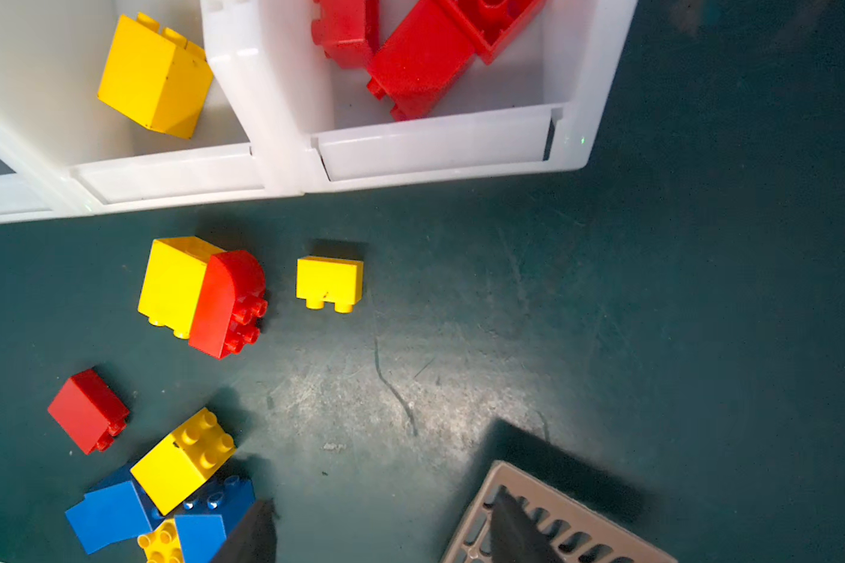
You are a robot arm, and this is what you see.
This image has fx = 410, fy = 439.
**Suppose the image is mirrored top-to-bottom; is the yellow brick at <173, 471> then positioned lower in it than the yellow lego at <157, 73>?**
No

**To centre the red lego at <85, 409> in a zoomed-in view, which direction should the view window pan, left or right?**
Left

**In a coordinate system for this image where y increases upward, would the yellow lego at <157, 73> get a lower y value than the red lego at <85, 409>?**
No

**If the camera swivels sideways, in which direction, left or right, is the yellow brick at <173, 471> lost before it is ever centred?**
Right

